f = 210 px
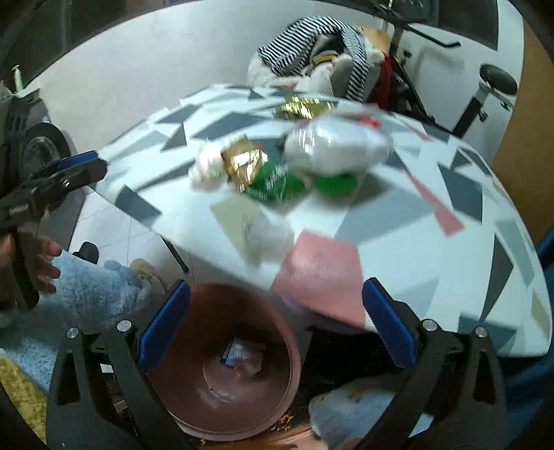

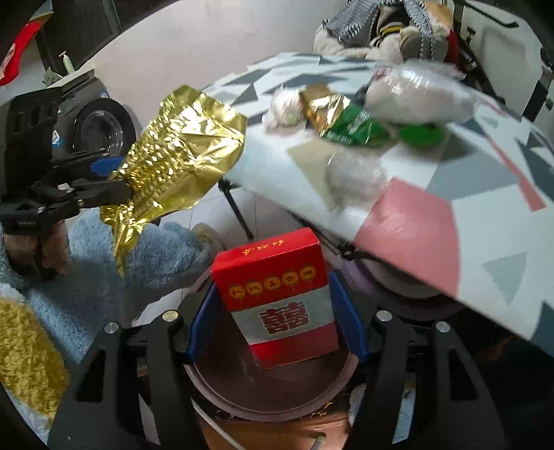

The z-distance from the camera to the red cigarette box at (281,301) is 0.105 m.
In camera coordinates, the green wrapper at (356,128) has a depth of 0.182 m.
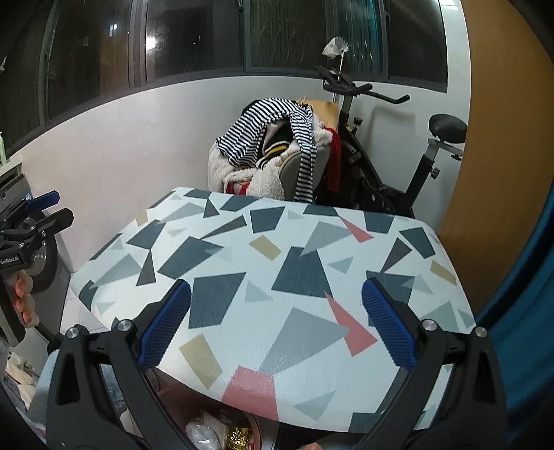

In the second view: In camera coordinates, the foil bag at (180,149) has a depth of 0.114 m.
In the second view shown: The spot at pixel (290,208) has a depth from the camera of 0.168 m.
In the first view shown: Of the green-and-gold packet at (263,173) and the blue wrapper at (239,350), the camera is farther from the blue wrapper.
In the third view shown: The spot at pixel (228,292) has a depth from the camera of 0.389 m.
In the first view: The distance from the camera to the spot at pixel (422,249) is 0.183 m.
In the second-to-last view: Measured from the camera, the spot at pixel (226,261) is 0.103 m away.
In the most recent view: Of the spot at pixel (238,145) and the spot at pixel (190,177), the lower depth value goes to the spot at pixel (238,145).
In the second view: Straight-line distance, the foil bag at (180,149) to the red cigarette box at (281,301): 0.105 m.
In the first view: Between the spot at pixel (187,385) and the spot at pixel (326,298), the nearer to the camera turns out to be the spot at pixel (326,298).
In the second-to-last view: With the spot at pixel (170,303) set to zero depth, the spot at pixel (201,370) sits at -0.447 m.
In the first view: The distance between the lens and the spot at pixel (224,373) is 0.400 m.
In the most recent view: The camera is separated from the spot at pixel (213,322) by 0.332 m.
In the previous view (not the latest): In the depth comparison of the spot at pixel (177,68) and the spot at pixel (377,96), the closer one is the spot at pixel (377,96).
